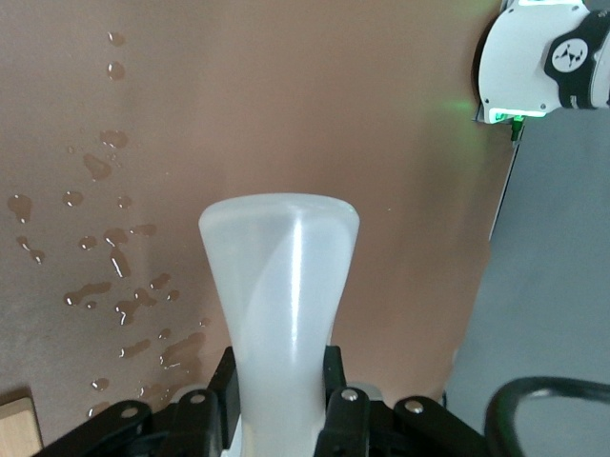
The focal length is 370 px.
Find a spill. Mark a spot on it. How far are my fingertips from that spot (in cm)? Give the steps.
Where the fingertips would meet: at (282, 364), depth: about 16.4 cm
Spill: at (20, 204), depth: about 25.6 cm
Forward = object depth - fingertip depth = 25.6 - 16.4 = 9.2 cm
Right of the fingertips: about -19.0 cm
Down from the fingertips: about -7.8 cm
Total distance = sqrt(forward^2 + right^2 + down^2) = sqrt(9.2^2 + (-19.0)^2 + (-7.8)^2) = 22.5 cm
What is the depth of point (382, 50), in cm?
42.3
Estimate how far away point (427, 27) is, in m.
0.457
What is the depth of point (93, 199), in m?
0.284
